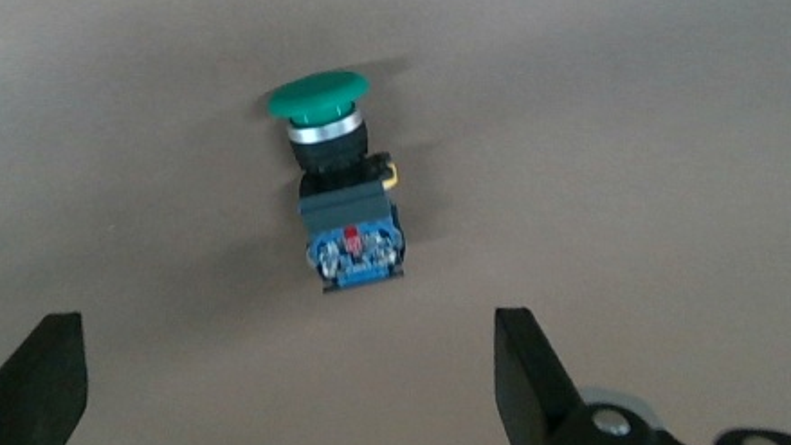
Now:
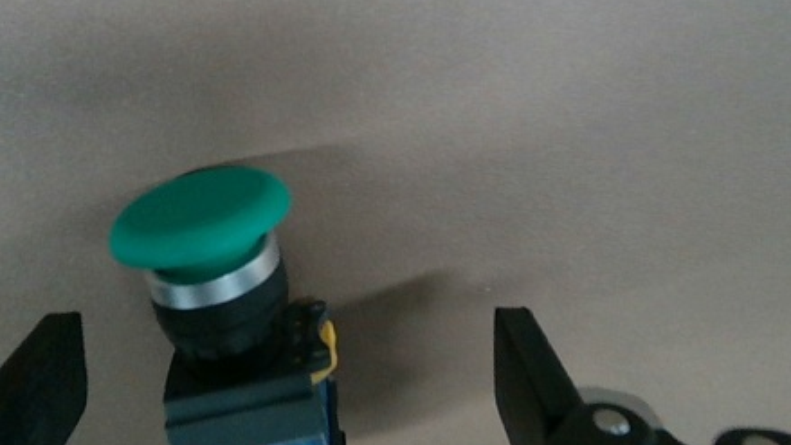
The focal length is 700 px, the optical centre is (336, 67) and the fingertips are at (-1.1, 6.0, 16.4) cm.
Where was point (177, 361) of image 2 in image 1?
[306, 176]
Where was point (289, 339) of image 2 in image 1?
[369, 167]
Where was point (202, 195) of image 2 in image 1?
[317, 81]
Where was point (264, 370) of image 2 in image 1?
[356, 179]
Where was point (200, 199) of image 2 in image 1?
[315, 87]
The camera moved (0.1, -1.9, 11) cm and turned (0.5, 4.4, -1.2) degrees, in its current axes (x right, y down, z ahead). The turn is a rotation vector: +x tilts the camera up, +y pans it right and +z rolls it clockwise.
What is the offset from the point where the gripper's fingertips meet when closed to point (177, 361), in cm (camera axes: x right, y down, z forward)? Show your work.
Same point in image 1: (306, 176)
Lens distortion: small
Corrected for the turn = (306, 176) rotated by (-0.5, -4.4, 1.2) degrees = (249, 182)
Shift in y = 182 − 361 = -179 px
Pixels from centre = 182 − 67 = 115 px
Depth = (focal length × move down − pixels from centre × move ahead) ÷ shift = (700 × (-1.9) − 115 × 11) ÷ (-179) = (-1330 − 1265) ÷ (-179) = -2595 ÷ (-179) = 14.5 cm
Right of the camera = (x − centre x) × depth ÷ focal length = (177 − 336) × 14.5 ÷ 700 = -3.3 cm
Down from the camera = (y − centre y) × depth ÷ focal length = (361 − 67) × 14.5 ÷ 700 = 6.1 cm
From the fingertips = (right, down, depth) − fingertips = (-3.3, 6.1, 14.5) − (-1.1, 6.0, 16.4) = (-2.2, 0.1, -1.9) cm
Between the fingers? maybe
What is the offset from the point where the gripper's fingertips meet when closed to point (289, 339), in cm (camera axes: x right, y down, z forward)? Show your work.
Same point in image 1: (369, 167)
Lens distortion: small
Corrected for the turn = (369, 167) rotated by (-0.5, -4.4, 1.2) degrees = (313, 173)
Shift in y = 173 − 339 = -166 px
Pixels from centre = 173 − 67 = 106 px
Depth = (focal length × move down − pixels from centre × move ahead) ÷ shift = (700 × (-1.9) − 106 × 11) ÷ (-166) = (-1330 − 1166) ÷ (-166) = -2496 ÷ (-166) = 15.0 cm
Right of the camera = (x − centre x) × depth ÷ focal length = (289 − 336) × 15.0 ÷ 700 = -1.0 cm
Down from the camera = (y − centre y) × depth ÷ focal length = (339 − 67) × 15.0 ÷ 700 = 5.8 cm
From the fingertips = (right, down, depth) − fingertips = (-1.0, 5.8, 15.0) − (-1.1, 6.0, 16.4) = (0.1, -0.2, -1.4) cm
Between the fingers? yes
